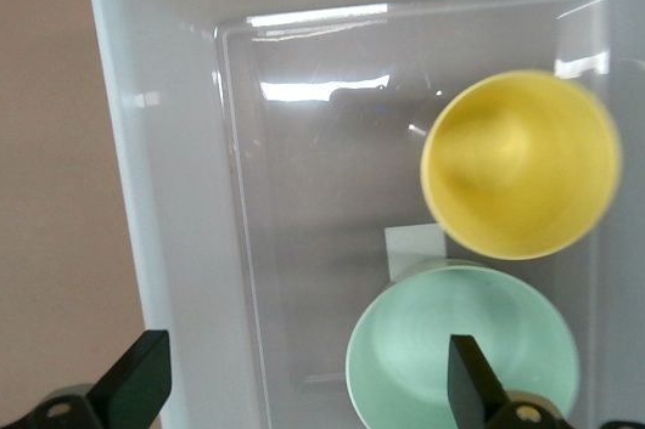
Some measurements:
the mint-green bowl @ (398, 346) offset left or right of the fingertips: Right by 4.6cm
the yellow cup horizontal offset from tool tip: Right by 10.9cm
Cam view up-or-down from the gripper axis for the yellow cup: Up
viewer distance to the yellow cup: 25.7cm
